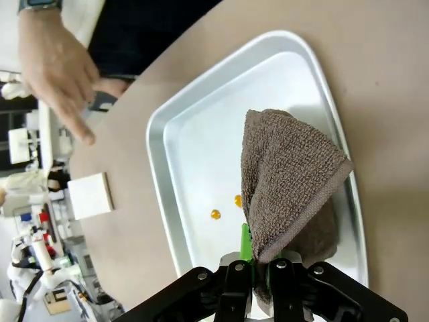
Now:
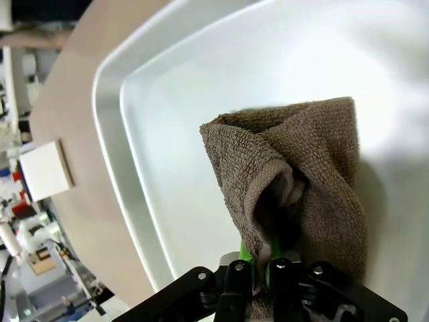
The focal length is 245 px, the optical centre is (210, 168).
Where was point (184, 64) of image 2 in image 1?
[203, 112]
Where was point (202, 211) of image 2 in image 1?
[213, 198]
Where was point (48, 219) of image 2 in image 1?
[69, 263]
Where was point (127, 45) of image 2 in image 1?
[172, 101]
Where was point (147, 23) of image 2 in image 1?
[184, 89]
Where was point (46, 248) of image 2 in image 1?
[63, 290]
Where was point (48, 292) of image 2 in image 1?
out of view
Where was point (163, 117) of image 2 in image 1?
[191, 143]
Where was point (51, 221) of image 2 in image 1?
[72, 264]
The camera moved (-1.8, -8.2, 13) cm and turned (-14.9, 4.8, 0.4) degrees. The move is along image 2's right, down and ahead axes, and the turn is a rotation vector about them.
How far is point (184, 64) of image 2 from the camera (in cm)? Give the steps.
In image 1: (203, 112)
Lens distortion: too large to triangulate
Estimated depth ≈ 16.2 cm
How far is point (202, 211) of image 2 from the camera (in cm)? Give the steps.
In image 1: (213, 198)
Lens distortion: small
Corrected for the turn = (213, 198) rotated by (14.9, -4.8, -0.4) degrees = (192, 134)
Shift in y = 134 − 211 = -77 px
Pixels from centre = 134 − 168 = -34 px
Depth = (focal length × move down − pixels from centre × move ahead) / shift = (245 × (-8.2) − (-34) × 13) / (-77) = (-2009 − (-442)) / (-77) = -1567 / (-77) = 20.4 cm
